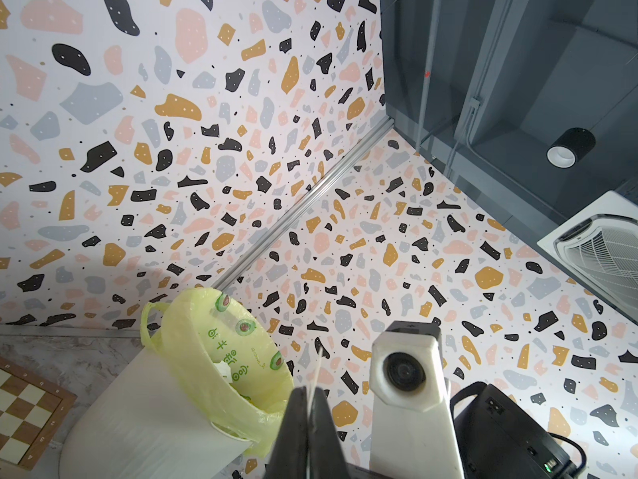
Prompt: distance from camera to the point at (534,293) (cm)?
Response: 66.5

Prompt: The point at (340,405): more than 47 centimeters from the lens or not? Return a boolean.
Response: true

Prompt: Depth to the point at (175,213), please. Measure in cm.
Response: 56.8

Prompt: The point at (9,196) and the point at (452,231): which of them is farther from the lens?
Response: point at (452,231)

